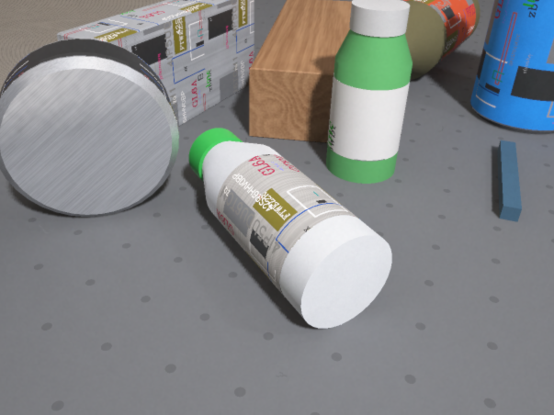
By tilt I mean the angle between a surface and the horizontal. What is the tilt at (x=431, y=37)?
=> 68 deg
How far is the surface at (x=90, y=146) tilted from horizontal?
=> 90 deg
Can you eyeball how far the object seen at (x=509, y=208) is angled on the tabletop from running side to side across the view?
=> 72 deg
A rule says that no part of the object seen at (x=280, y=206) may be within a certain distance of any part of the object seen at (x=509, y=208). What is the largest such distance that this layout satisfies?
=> 4 inches
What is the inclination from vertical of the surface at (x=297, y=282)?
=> 16 deg
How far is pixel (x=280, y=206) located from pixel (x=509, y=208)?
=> 5 inches
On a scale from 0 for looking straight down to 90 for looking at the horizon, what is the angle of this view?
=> 56 deg
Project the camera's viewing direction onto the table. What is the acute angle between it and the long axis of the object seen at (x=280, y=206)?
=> 32 deg
